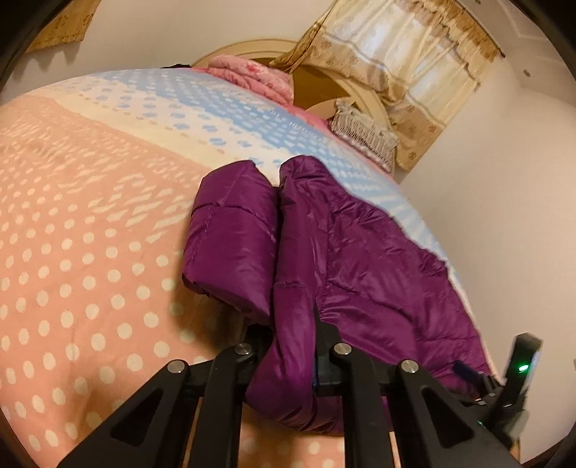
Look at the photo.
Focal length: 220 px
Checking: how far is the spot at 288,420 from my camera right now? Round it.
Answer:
7 centimeters.
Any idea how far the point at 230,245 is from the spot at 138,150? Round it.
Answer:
22 centimeters.
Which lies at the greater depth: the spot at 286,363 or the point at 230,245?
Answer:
The point at 230,245.
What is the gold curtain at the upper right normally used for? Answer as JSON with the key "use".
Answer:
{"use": "covering a window to block light and give privacy"}
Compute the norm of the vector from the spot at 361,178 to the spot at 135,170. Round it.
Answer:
71 centimeters.
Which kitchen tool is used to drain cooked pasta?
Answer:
A colander
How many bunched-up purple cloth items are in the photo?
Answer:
There is one.
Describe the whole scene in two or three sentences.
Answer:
A dark purple piece of fabric lies bunched up in front of a black gripper. It rests on what looks like a bed, with an orange and white dotted sheet that has a blue patterned area. Pink fabric and a patterned cushion-like item are at the far end, against pale walls.
